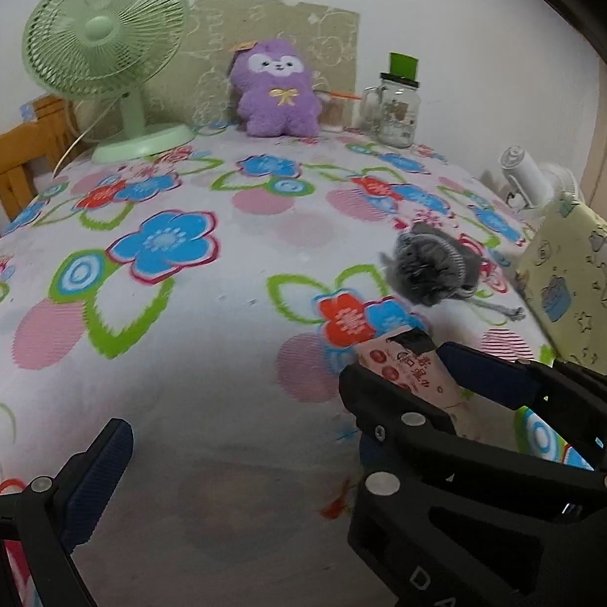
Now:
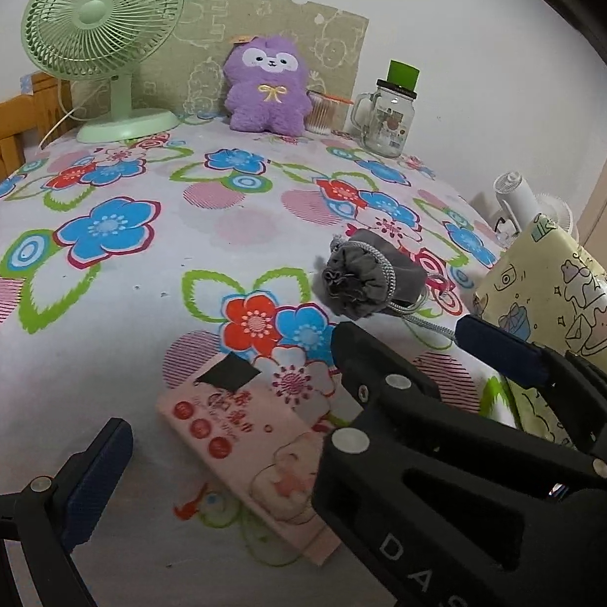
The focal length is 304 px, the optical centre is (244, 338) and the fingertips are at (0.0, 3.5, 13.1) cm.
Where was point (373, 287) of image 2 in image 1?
[448, 276]
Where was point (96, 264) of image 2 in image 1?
[167, 278]
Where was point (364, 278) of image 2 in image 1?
[438, 268]
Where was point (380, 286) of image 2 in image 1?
[453, 273]
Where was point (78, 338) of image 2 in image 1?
[171, 357]
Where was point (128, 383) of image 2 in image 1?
[244, 396]
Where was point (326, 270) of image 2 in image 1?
[401, 264]
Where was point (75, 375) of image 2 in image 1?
[176, 397]
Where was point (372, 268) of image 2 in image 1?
[444, 258]
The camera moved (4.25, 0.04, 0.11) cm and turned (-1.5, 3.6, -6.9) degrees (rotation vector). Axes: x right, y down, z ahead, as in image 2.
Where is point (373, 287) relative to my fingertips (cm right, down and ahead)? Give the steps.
In image 1: (448, 276)
Lens distortion: too large to triangulate
Depth by eye ≈ 14.7 cm
Right of the camera ≈ 6.7 cm
Down from the camera ≈ -2.6 cm
Offset = (right, down, depth) − fingertips = (6.7, -2.6, 14.7) − (0.0, 3.5, 13.1) = (6.7, -6.1, 1.6) cm
Is that point where the fingertips would close? no
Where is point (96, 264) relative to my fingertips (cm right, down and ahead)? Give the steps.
In image 1: (167, 278)
Lens distortion: too large to triangulate
Depth by eye ≈ 18.0 cm
Right of the camera ≈ -9.8 cm
Down from the camera ≈ -4.9 cm
Offset = (right, down, depth) − fingertips = (-9.8, -4.9, 18.0) − (0.0, 3.5, 13.1) = (-9.8, -8.4, 4.9) cm
Is that point where the fingertips would close? no
